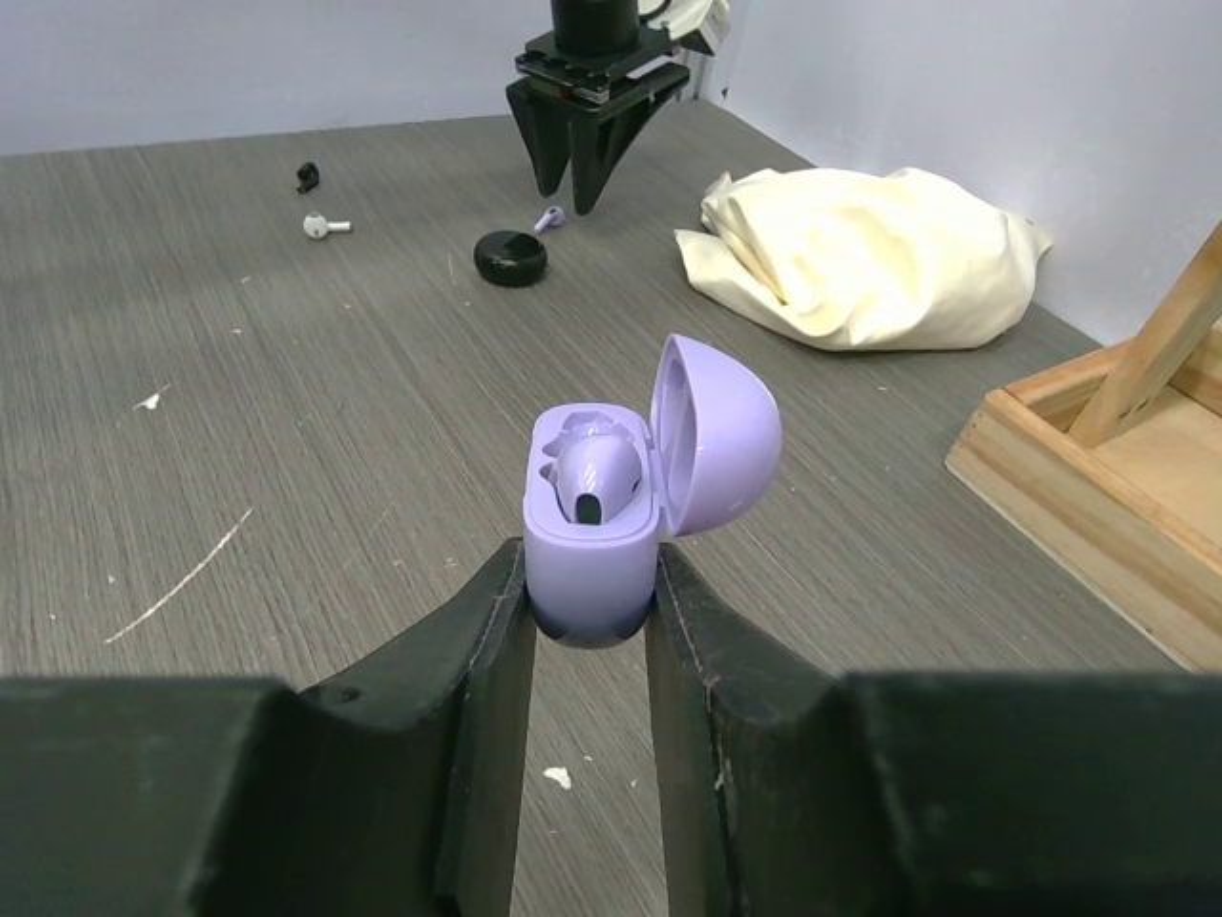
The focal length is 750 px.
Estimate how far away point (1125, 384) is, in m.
0.417
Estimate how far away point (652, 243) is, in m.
0.566
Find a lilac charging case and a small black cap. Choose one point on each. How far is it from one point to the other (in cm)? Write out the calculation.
Lilac charging case: pixel (707, 447), depth ≈ 10.4 cm
Small black cap: pixel (510, 258), depth ≈ 48.5 cm
Gap in the image plane ≈ 15.1 cm
Depth gap = 48.5 − 10.4 = 38.1 cm
Distance = √(gap in the image plane² + depth gap²) = √(15.1² + 38.1²) = 41.0 cm
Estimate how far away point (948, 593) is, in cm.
35.4
